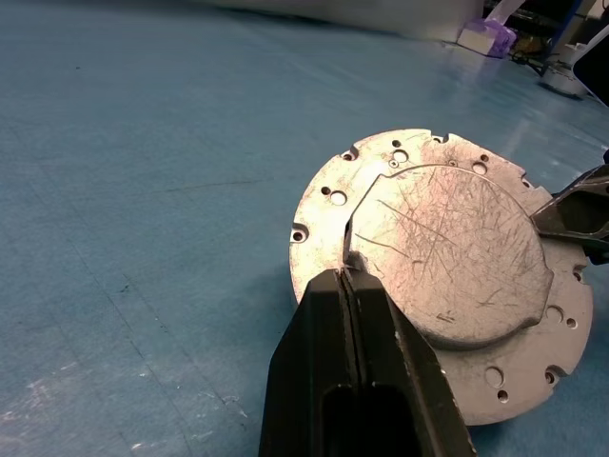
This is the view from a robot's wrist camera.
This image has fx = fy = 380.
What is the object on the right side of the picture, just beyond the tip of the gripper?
It is a round, scratched metal plate with small holes around its rim.
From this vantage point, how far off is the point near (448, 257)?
around 107 mm
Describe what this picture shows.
A black gripper is at a round, scratched metal disc with holes around its edge, on a worn blue surface with some blurry items in the far corner.
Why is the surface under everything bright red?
It isn't red; it's blue.
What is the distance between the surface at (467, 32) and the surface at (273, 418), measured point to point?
around 1049 mm
